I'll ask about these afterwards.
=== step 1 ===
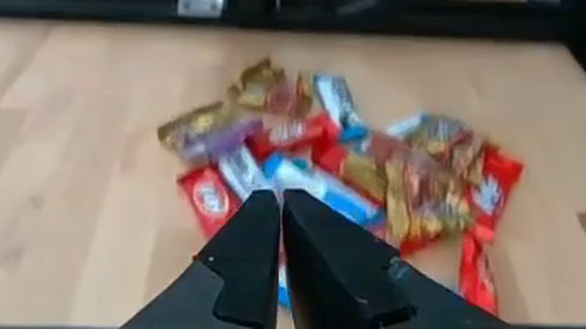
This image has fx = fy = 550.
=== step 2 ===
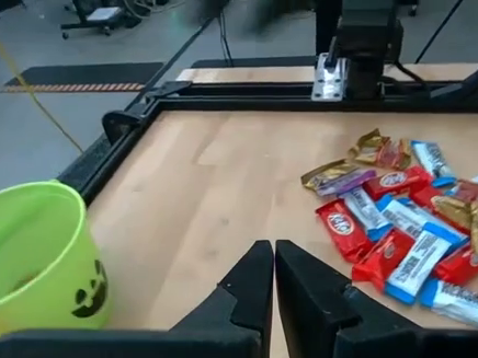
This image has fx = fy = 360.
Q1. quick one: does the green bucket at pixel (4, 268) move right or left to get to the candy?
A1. right

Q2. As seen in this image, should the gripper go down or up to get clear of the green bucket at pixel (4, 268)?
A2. up

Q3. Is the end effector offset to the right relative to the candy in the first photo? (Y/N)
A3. N

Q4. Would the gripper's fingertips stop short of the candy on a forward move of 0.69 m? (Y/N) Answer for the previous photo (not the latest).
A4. N

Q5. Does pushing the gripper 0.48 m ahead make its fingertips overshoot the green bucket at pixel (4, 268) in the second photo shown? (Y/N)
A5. Y

